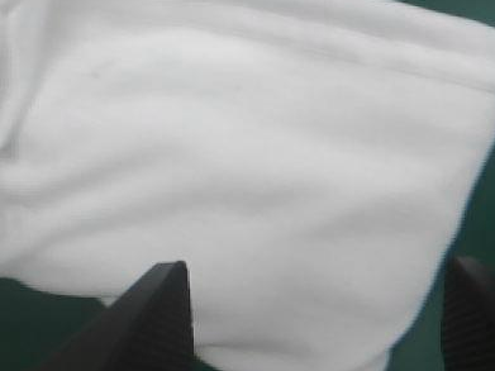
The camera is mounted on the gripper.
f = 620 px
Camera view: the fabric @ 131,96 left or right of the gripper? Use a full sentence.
Relative to my fingers, the fabric @ 131,96 is on my left.
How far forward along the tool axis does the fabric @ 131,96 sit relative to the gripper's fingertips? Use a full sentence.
Along the tool axis, the fabric @ 131,96 sits beyond the tool tip by 11.5cm.
